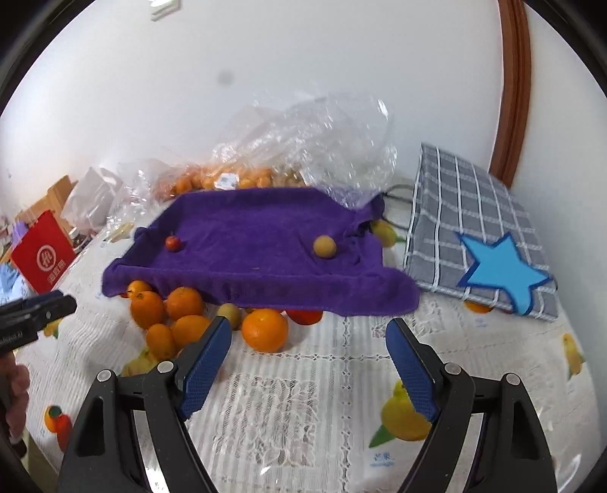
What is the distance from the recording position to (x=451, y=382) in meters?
0.060

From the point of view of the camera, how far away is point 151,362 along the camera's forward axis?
0.576 feet

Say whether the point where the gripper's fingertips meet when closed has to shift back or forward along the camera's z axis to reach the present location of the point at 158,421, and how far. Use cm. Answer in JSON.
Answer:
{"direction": "back", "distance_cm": 8.6}

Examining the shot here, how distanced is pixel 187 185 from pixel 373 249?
0.440 meters

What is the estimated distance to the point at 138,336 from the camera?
0.198 meters

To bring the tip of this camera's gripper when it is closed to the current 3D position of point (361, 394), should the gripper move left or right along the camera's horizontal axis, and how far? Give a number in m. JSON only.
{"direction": "right", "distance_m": 0.042}

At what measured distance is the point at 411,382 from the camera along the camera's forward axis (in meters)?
0.076

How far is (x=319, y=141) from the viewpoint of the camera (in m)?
0.379

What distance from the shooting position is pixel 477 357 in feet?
0.545

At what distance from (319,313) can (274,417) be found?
11.0cm

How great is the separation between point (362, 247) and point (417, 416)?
7.56 inches

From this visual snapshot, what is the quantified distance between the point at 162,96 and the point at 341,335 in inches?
25.59

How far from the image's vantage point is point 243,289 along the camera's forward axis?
22.4 centimetres

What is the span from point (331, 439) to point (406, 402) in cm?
6.6

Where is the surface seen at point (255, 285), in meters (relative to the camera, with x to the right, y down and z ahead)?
(-0.050, 0.027, 0.220)

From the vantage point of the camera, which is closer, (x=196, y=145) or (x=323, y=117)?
(x=323, y=117)

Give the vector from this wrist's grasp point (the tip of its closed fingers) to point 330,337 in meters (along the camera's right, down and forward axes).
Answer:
(0.020, 0.037, 0.075)

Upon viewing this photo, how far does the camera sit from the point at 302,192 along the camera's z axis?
367mm

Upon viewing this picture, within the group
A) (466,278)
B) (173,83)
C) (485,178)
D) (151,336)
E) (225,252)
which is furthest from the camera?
(173,83)

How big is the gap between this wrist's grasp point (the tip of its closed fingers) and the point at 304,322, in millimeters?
94

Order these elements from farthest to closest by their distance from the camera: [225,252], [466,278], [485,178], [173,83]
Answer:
[173,83], [485,178], [225,252], [466,278]

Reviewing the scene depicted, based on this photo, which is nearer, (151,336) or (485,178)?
(151,336)

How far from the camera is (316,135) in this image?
0.382 meters

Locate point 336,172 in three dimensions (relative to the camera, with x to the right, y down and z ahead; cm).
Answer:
(4.7, -13.7, 35.8)

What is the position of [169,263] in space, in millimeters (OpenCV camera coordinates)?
(-192, 8, 285)

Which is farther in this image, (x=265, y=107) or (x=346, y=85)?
(x=265, y=107)

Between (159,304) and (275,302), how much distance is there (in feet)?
0.409
